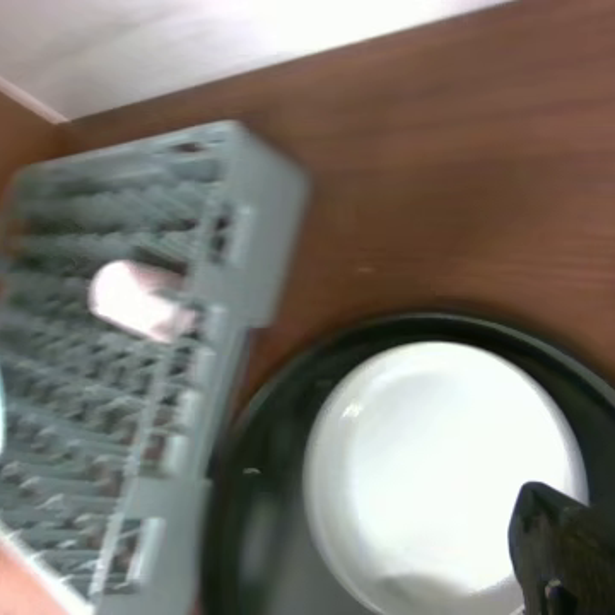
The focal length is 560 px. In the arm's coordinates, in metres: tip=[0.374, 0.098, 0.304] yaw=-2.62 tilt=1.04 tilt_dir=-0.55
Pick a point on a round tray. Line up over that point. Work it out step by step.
Round tray: pixel (267, 578)
Spot straight below the gripper: (595, 546)
Gap right in the image ≈ -0.242 m
Gap up in the image ≈ -0.021 m
Image right, in the arm's axes = (cos(yaw), sin(yaw)) = (cos(-2.62), sin(-2.62)) = (-0.867, -0.498)
Image up, in the arm's axes = (-sin(yaw), cos(yaw)) = (0.498, -0.867)
Move = gap right × image right + gap up × image up = -0.242 × (-0.867, -0.498) + (-0.021) × (0.498, -0.867) = (0.199, 0.139) m
New position = tip + move = (0.374, 0.098) + (0.199, 0.139) = (0.573, 0.237) m
Length of the move = √(0.199² + 0.139²) = 0.243 m
Lined up to begin with (within 0.02 m)? 0.243 ≥ 0.02, so no
